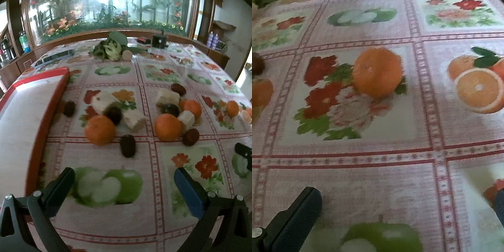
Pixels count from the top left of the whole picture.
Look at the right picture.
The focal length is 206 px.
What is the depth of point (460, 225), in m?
0.103
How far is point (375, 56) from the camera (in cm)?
13.1
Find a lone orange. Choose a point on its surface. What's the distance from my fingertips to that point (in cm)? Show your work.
Where the fingertips would meet: at (408, 186), depth ≈ 12.9 cm
Lone orange: at (377, 72), depth ≈ 13.1 cm
Forward = object depth - fingertip depth = 13.1 - 12.9 = 0.2 cm
Right of the fingertips ≈ -2.0 cm
Down from the fingertips ≈ -7.4 cm
Straight-line distance = √(forward² + right² + down²) = √(0.2² + (-2.0)² + (-7.4)²) = 7.7 cm
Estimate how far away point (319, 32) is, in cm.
20.2
